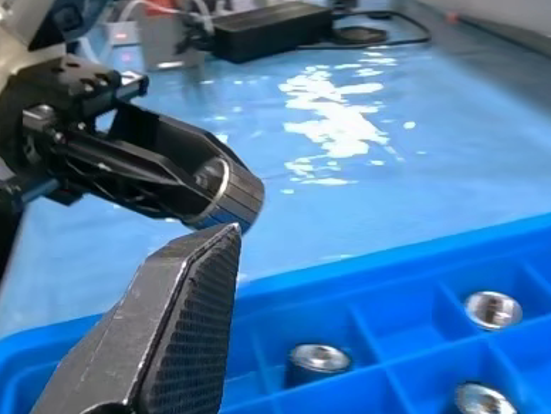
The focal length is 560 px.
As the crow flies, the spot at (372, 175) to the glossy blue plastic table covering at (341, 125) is 0.12 m.
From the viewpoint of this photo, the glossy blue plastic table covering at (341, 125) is 0.59 m away.
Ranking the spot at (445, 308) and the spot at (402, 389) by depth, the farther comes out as the spot at (445, 308).
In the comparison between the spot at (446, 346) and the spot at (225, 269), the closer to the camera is the spot at (225, 269).
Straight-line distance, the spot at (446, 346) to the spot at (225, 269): 0.19 m.
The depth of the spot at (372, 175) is 0.50 m.
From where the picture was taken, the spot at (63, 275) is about 0.41 m away.
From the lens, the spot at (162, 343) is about 0.07 m away.
